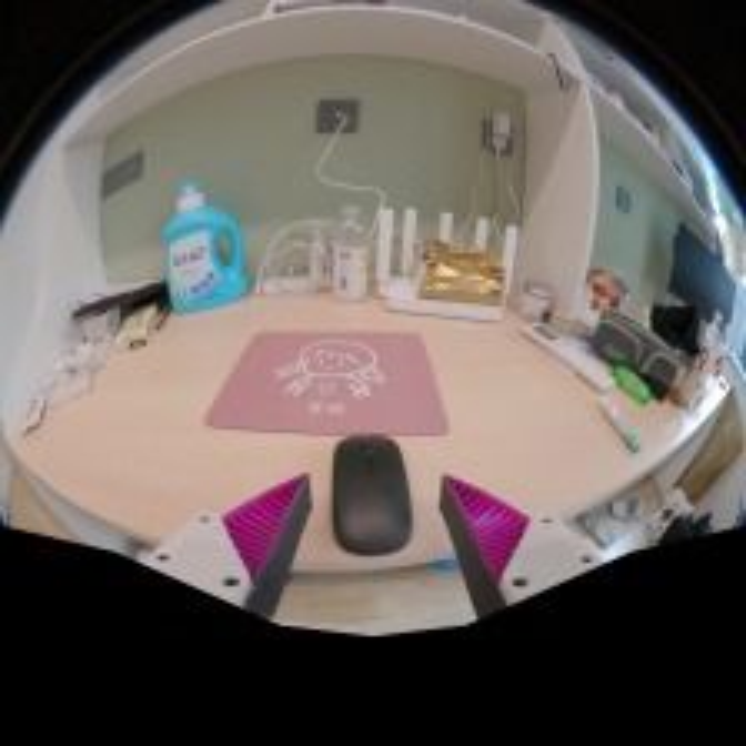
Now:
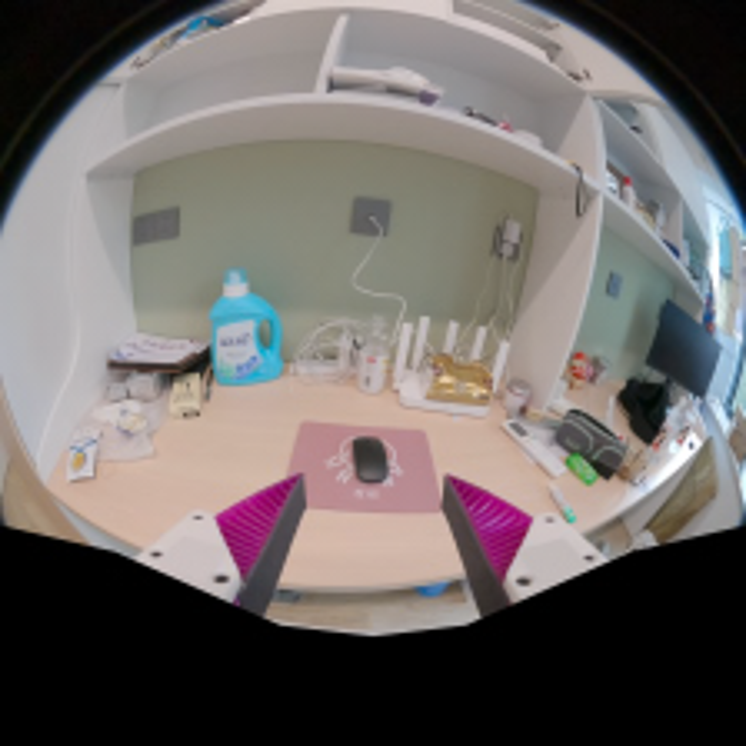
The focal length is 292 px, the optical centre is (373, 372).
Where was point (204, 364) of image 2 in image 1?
[164, 297]
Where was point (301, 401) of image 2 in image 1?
[262, 315]
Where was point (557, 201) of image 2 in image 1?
[544, 97]
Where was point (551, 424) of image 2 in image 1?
[582, 335]
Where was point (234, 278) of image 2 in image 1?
[189, 191]
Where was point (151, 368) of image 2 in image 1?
[105, 306]
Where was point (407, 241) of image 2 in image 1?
[382, 135]
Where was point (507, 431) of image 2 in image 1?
[531, 336]
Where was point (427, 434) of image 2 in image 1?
[424, 339]
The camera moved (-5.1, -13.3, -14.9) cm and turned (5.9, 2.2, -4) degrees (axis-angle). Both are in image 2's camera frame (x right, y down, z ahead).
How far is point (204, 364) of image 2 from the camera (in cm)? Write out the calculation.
In image 1: (164, 297)
Lens distortion: too large to triangulate
Depth ≈ 69.0 cm
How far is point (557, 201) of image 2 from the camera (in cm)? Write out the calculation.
In image 1: (544, 97)
Lens distortion: too large to triangulate
Depth ≈ 54.0 cm
